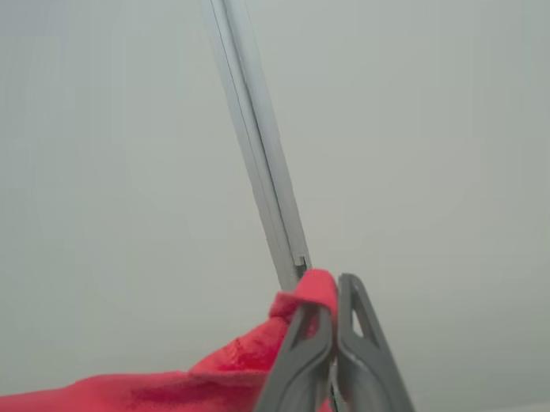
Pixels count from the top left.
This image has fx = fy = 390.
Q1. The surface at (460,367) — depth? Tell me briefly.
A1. Approximately 63.4 centimetres.

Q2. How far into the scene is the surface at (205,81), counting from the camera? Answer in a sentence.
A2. That's 71.1 centimetres.

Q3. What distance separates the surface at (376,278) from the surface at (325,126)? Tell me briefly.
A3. About 27.2 centimetres.

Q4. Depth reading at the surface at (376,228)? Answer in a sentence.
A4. I'd say 64.9 centimetres.

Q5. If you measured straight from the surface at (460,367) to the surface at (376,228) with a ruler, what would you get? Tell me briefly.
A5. Just about 29.5 centimetres.

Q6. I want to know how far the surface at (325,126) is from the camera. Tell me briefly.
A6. Depth: 65.4 centimetres.

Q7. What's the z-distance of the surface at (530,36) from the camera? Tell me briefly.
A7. Approximately 55.3 centimetres.

